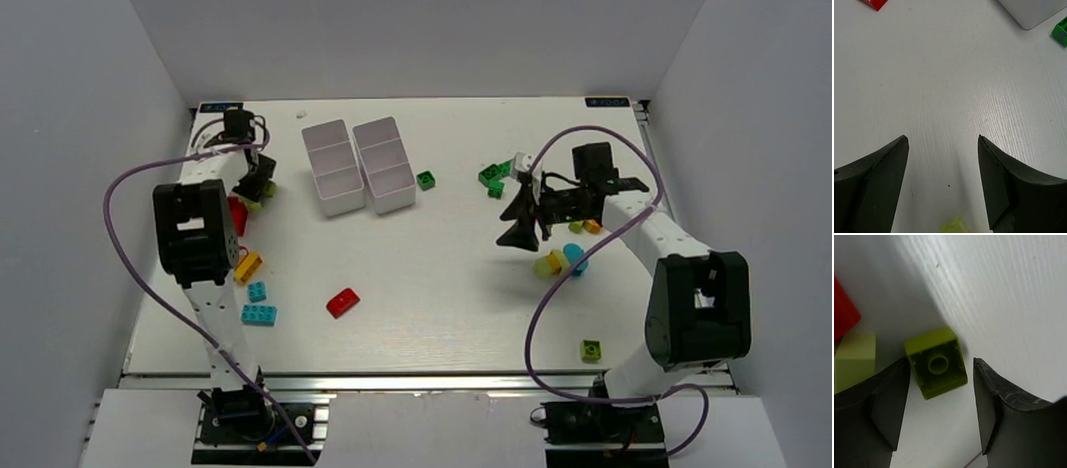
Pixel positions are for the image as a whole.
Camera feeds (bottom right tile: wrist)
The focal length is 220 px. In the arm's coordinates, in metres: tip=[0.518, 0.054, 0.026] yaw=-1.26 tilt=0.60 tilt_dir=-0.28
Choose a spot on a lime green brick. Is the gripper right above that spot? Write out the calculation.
Lime green brick: at (937, 364)
Where the gripper would land: (940, 362)
Error right in the image ~ -0.004 m
Error up in the image ~ 0.000 m
Image right, in the arm's axes = (cos(yaw), sin(yaw)) = (cos(-1.26), sin(-1.26)) = (0.306, -0.952)
Image up, in the arm's axes = (-sin(yaw), cos(yaw)) = (0.952, 0.306)
Move = error right * image right + error up * image up = -0.004 * (0.306, -0.952) + 0.000 * (0.952, 0.306) = (-0.001, 0.004) m
Goal = tip + move = (0.518, 0.054) + (-0.001, 0.004) = (0.517, 0.058) m
Length of the move = sqrt((-0.001)**2 + 0.004**2) = 0.004 m
Lined up (within 0.02 m)? 0.004 < 0.02, so yes
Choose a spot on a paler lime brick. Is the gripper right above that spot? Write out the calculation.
Paler lime brick: at (853, 361)
Where the gripper would land: (940, 362)
Error right in the image ~ -0.052 m
Error up in the image ~ 0.020 m
Image right, in the arm's axes = (cos(yaw), sin(yaw)) = (cos(-1.26), sin(-1.26)) = (0.306, -0.952)
Image up, in the arm's axes = (-sin(yaw), cos(yaw)) = (0.952, 0.306)
Move = error right * image right + error up * image up = -0.052 * (0.306, -0.952) + 0.020 * (0.952, 0.306) = (0.003, 0.056) m
Goal = tip + move = (0.518, 0.054) + (0.003, 0.056) = (0.521, 0.110) m
Length of the move = sqrt(0.003**2 + 0.056**2) = 0.056 m
Lined up (within 0.02 m)? 0.056 >= 0.02, so no
